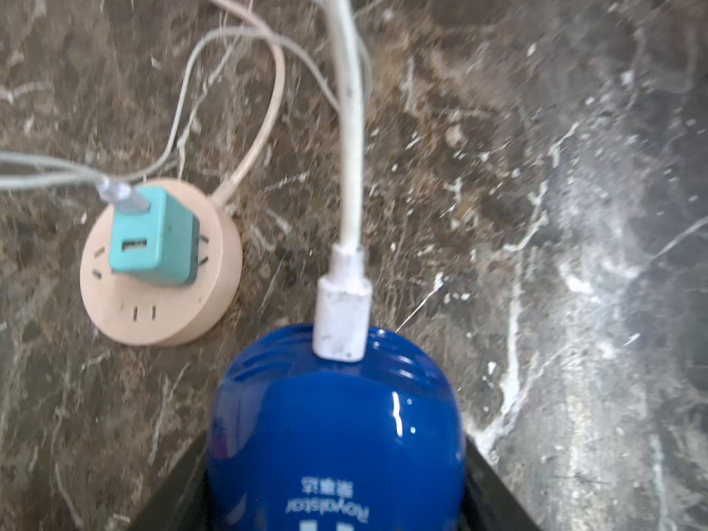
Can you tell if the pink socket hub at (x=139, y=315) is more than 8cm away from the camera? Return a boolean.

True

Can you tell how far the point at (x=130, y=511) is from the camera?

The camera is separated from the point at (x=130, y=511) by 21.2cm.

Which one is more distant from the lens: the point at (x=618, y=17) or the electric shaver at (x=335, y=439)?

Between the electric shaver at (x=335, y=439) and the point at (x=618, y=17), the one that lies farther from the camera is the point at (x=618, y=17).

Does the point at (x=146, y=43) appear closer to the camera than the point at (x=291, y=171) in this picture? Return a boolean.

False

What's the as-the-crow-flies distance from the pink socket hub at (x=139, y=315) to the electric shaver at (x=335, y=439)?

Between the pink socket hub at (x=139, y=315) and the electric shaver at (x=335, y=439), the distance is 19.0cm.

